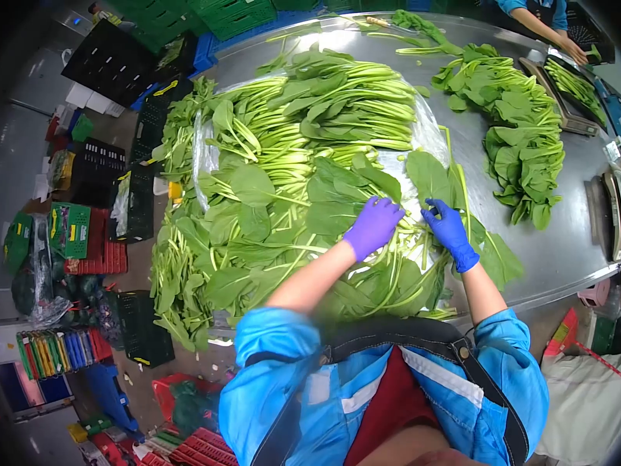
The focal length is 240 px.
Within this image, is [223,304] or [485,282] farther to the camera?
[223,304]

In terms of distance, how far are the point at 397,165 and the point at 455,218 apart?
21.5 cm

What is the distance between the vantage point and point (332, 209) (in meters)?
0.542

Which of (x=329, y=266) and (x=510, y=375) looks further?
(x=329, y=266)

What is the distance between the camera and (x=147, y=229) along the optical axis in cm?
159.1

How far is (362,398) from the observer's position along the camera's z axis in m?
0.178

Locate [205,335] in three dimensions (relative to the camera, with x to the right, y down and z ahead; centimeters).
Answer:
(-42.8, 40.9, 83.8)

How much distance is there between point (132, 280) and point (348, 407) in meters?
2.573

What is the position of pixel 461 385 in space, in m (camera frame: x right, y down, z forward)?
(0.141, 0.138, 0.156)

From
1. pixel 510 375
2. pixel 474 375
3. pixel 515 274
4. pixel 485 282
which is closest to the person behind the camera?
pixel 510 375

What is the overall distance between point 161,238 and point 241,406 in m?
0.881

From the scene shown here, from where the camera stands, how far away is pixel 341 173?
0.534 meters

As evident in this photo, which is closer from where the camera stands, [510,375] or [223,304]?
[510,375]

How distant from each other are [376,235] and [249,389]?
32.3 cm

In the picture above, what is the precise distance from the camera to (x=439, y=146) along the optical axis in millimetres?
495

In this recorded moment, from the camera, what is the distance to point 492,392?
0.156 metres

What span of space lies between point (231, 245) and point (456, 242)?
50.3 centimetres

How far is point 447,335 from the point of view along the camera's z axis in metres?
0.262

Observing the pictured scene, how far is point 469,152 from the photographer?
0.510 meters

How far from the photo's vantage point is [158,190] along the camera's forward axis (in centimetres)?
137.0

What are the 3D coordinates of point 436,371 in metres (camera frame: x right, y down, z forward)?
(0.124, 0.133, 0.182)

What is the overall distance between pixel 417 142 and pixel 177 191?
985 mm

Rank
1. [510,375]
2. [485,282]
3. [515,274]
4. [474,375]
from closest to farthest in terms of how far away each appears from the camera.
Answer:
[510,375]
[474,375]
[485,282]
[515,274]
